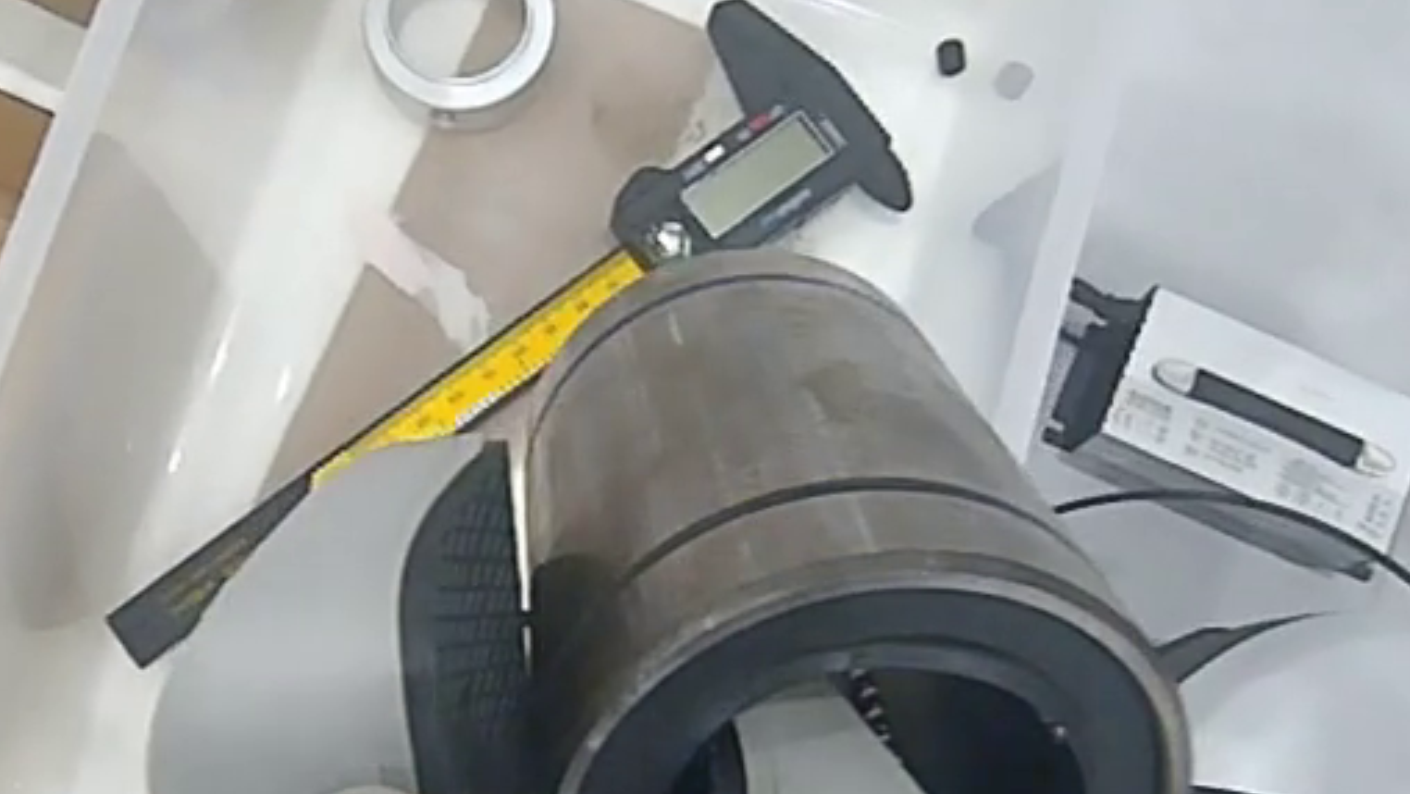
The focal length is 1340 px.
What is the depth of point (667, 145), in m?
0.355
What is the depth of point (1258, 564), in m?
1.012
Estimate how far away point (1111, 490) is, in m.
1.041
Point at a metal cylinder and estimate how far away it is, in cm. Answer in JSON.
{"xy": [764, 492], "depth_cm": 11.6}
